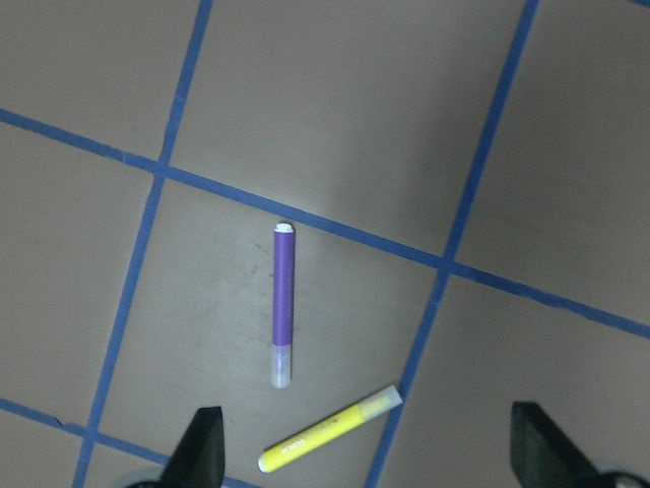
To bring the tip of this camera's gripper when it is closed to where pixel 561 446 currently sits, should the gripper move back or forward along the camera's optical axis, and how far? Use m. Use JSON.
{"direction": "back", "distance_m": 0.042}

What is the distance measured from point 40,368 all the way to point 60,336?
0.036 metres

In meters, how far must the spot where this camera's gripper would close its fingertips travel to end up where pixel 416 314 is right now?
0.237

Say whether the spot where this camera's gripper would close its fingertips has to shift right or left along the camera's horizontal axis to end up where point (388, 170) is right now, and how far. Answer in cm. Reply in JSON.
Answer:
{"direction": "right", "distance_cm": 3.6}

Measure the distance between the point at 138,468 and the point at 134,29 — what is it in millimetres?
369

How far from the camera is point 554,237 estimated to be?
0.377 m

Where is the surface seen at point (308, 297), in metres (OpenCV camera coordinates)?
(-0.016, 0.043, 0.391)

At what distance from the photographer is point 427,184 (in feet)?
1.236

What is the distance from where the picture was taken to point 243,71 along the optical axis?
0.372m

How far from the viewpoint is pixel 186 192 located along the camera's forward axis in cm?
38.5

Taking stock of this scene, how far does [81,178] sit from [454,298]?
1.054 ft

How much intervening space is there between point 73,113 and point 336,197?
0.734ft

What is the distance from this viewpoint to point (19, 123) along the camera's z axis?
383 millimetres

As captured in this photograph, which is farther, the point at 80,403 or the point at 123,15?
the point at 80,403

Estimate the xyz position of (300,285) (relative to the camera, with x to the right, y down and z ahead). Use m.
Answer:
(-0.023, 0.032, 0.390)

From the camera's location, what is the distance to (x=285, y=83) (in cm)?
37.2

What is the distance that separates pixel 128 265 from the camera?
39.3 centimetres

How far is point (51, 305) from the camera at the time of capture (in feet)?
1.311

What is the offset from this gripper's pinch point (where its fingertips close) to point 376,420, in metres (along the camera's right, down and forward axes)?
(0.029, 0.091, 0.240)

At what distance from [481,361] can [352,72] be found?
0.256m

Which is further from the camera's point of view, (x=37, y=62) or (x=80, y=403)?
(x=80, y=403)

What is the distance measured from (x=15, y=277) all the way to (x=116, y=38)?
0.708ft

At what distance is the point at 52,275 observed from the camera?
15.62 inches

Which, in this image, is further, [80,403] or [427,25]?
[80,403]

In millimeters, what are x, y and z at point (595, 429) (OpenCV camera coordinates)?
(225, 154, 394)
